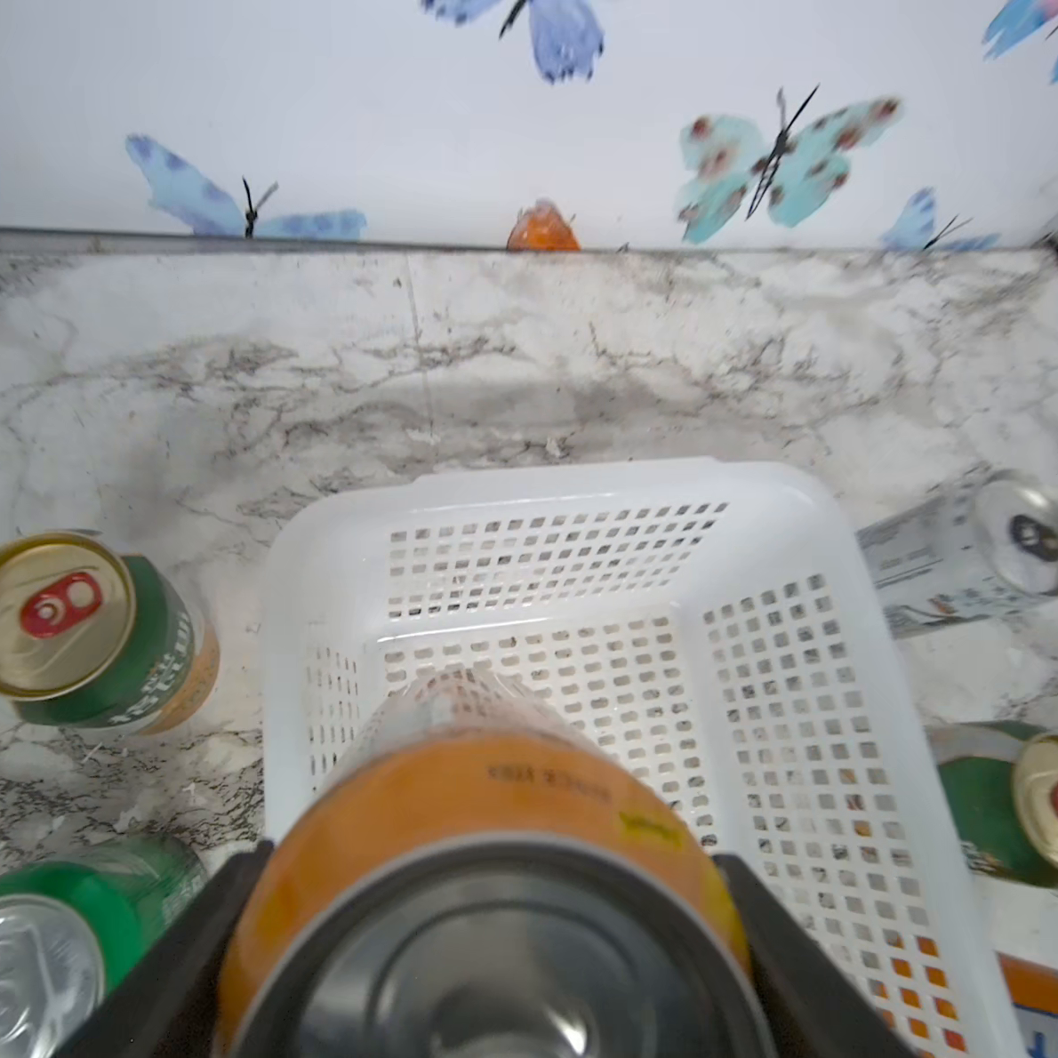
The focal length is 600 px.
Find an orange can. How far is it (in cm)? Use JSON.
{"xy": [491, 898], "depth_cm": 6.2}
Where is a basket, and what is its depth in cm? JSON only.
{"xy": [669, 587], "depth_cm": 34.8}
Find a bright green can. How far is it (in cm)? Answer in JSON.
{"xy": [1030, 790], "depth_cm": 25.2}
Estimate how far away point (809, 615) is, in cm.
27.9
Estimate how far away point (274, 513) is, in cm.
33.6
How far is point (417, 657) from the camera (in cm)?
32.7
